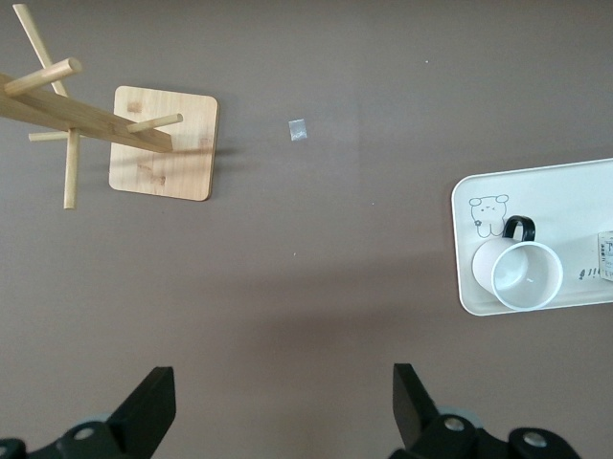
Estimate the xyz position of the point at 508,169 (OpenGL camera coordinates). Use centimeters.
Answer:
(30.0, 9.7, -55.6)

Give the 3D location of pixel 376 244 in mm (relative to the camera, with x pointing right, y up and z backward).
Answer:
(104, -16, -576)

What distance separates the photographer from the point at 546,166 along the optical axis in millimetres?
551

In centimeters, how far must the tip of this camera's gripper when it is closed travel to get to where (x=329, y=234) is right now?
41.9

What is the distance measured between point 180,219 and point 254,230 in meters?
0.119

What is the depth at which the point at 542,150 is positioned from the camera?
551 millimetres

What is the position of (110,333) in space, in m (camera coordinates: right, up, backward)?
(-0.329, -0.165, -0.610)

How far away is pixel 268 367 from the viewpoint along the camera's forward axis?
0.605 metres

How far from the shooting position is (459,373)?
1.944 ft

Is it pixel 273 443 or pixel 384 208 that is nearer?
pixel 384 208

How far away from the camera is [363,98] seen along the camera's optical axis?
0.553 m

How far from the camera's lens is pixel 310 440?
2.019 ft

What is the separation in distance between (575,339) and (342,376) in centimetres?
37.2

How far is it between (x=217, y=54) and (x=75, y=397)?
61.2 centimetres

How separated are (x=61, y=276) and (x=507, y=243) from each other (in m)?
0.703

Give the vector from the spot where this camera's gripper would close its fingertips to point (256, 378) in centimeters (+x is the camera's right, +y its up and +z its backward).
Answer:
(-7.7, -17.5, -44.3)

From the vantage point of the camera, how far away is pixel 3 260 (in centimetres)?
60.4

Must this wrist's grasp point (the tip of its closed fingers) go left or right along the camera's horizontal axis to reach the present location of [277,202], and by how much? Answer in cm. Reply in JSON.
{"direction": "left", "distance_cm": 3.9}

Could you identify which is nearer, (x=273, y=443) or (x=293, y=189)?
(x=293, y=189)

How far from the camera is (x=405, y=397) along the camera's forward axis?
0.421 ft

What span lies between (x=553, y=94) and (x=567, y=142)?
0.242 feet

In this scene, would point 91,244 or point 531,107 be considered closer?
point 531,107

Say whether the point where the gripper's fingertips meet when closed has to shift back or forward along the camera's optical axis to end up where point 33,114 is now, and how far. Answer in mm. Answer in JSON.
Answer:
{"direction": "forward", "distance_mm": 137}

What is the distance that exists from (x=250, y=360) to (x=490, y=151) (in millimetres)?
497

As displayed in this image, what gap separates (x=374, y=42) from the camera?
544 mm
